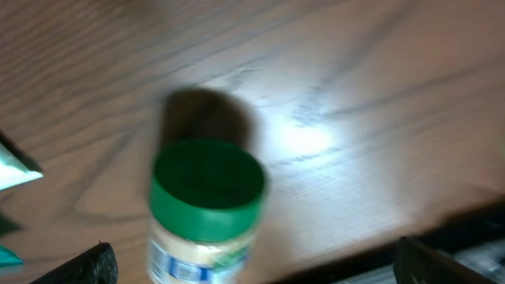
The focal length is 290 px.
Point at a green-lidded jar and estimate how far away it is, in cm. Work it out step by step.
Pixel: (209, 178)
Edge pixels: (154, 215), (255, 228)
Size in pixels = √((255 − 154)² + (228 − 215)²) = 102 px
Real size ≈ 5.3 cm
Distance = focal length × real size / size in pixels = 290 × 5.3 / 102 = 15.1 cm
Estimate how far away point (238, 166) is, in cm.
16.1
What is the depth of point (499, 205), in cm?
23.8
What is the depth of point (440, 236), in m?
0.252
